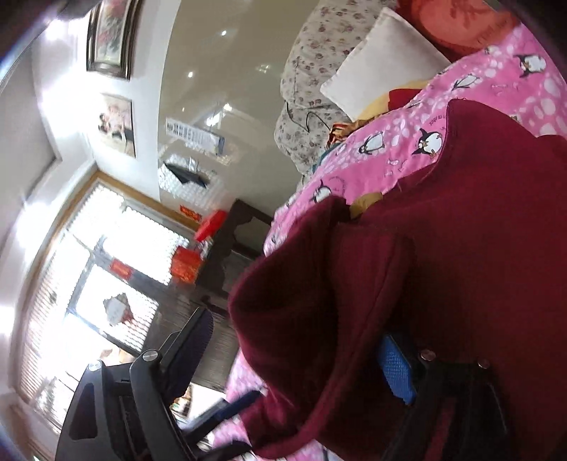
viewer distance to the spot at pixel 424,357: 6.5 centimeters.
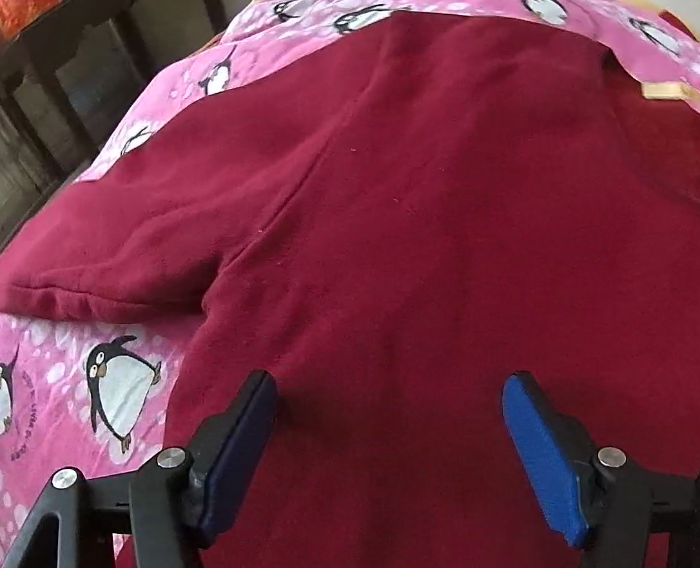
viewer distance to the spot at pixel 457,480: 10.9 centimeters.
